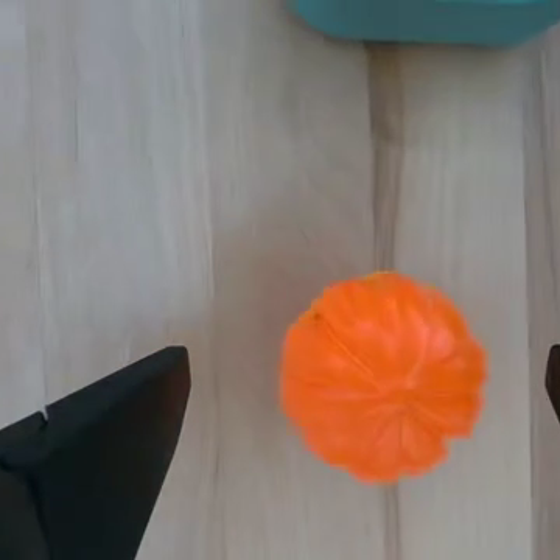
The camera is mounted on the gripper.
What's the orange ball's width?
1.9 inches
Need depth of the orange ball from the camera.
4.4 inches
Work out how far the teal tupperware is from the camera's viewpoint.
4.9 inches
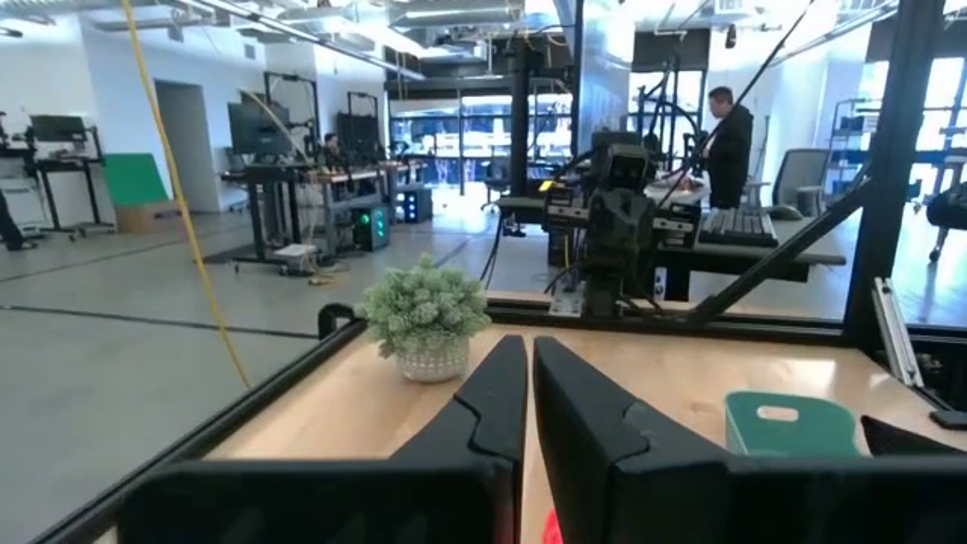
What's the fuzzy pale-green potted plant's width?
5.1 inches
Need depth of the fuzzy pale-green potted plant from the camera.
21.2 inches
